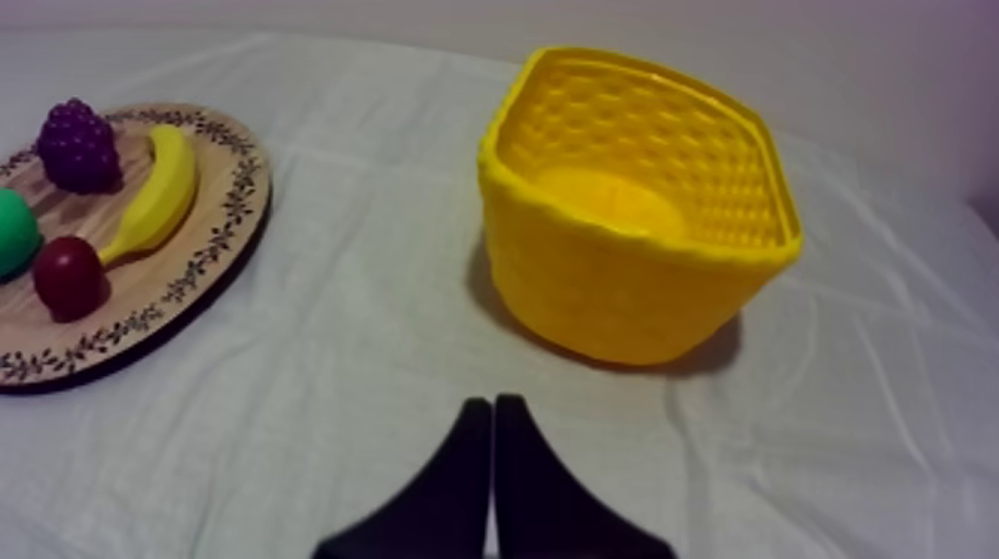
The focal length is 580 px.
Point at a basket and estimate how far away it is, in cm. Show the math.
Location: (595, 283)
Endpoints: (481, 139), (765, 282)
Size in the image = sqrt((765 - 481)**2 + (282 - 139)**2) = 318 px
True size ~ 16.2 cm
Depth = focal length * true size / size in the image = 580 * 16.2 / 318 = 29.5 cm
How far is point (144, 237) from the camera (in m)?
0.315
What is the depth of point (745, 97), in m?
0.595
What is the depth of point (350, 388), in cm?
29.3
